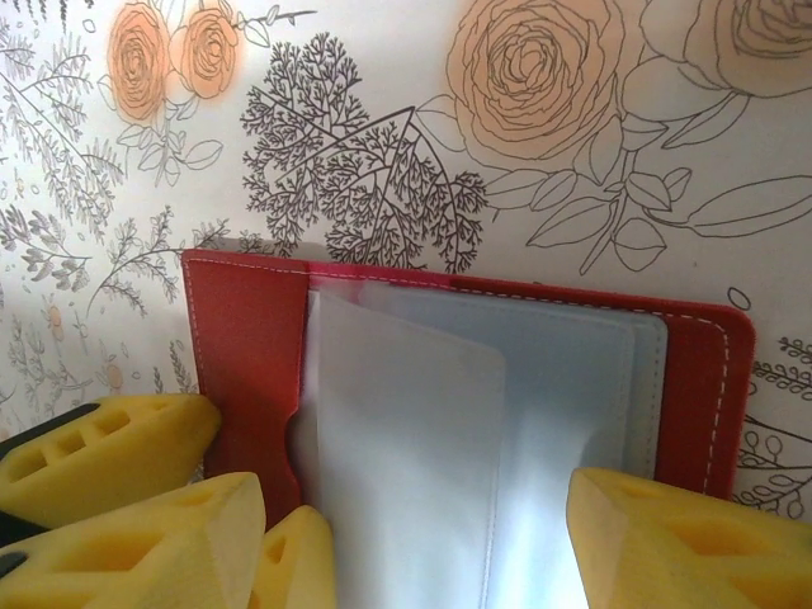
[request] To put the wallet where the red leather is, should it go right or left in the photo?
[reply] left
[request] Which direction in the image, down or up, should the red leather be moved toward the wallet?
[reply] down
